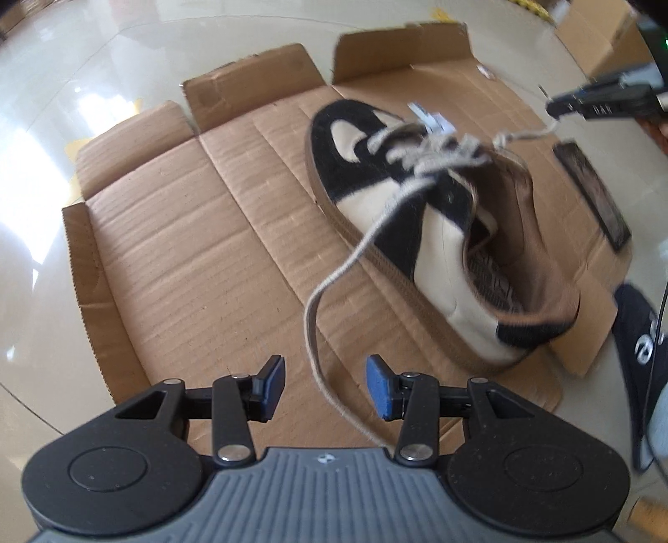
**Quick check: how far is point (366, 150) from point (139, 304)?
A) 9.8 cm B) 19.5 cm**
B) 19.5 cm

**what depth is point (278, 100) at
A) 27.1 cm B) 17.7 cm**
A) 27.1 cm

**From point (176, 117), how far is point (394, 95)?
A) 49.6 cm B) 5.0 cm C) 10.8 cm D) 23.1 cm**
D) 23.1 cm

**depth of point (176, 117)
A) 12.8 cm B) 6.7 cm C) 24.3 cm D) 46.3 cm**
C) 24.3 cm

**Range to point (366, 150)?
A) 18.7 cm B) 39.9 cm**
A) 18.7 cm

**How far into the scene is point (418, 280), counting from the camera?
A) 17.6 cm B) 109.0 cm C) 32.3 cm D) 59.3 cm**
A) 17.6 cm

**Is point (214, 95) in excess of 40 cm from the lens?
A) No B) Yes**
A) No

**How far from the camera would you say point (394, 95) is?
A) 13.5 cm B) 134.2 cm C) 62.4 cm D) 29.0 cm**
D) 29.0 cm

